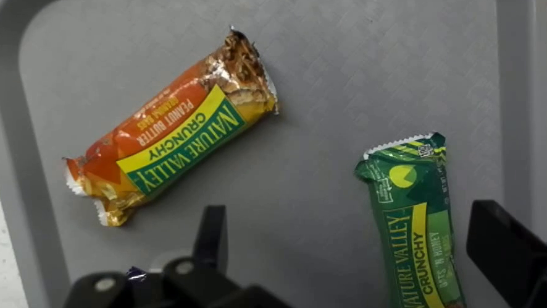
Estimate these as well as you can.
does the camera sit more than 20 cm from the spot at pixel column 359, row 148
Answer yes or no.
yes
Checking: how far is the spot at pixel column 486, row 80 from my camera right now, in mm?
260 mm
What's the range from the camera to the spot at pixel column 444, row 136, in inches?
10.4 in
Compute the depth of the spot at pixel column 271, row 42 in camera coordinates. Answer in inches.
9.9 in
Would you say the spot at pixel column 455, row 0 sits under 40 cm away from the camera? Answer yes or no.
yes
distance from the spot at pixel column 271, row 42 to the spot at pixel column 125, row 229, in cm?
13.8 cm
